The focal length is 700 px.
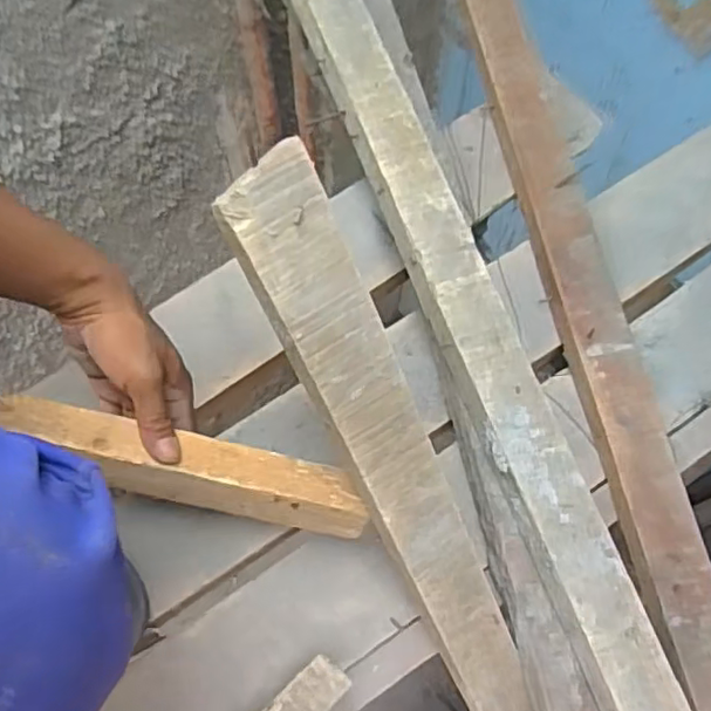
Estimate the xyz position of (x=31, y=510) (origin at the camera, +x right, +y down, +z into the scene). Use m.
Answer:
(-0.118, 0.057, 0.245)

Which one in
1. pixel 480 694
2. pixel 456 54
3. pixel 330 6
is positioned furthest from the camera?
pixel 456 54

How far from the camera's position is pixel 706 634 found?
0.544 metres

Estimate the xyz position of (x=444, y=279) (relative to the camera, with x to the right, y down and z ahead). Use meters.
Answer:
(0.073, -0.057, 0.607)

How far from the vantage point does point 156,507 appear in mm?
594

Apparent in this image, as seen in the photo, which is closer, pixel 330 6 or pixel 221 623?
pixel 221 623

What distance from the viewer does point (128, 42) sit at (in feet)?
3.530

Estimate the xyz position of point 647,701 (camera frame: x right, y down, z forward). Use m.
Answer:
(0.215, 0.258, 0.489)

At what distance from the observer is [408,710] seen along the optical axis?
211.4 cm

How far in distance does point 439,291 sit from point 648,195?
291mm

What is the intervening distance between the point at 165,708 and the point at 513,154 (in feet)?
1.994

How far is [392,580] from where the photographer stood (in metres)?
0.575

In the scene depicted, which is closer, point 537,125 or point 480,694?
point 480,694

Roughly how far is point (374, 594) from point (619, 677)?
0.200 metres

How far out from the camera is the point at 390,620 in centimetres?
56.6

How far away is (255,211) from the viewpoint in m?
0.388

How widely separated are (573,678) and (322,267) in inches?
14.67

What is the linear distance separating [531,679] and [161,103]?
1.041 m

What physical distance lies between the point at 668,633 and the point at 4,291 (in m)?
0.555

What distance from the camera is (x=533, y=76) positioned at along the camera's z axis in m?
0.777

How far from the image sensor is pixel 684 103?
4.156 feet

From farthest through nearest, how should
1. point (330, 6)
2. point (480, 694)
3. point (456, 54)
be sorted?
point (456, 54) → point (330, 6) → point (480, 694)

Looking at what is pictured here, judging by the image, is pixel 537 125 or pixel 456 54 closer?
pixel 537 125
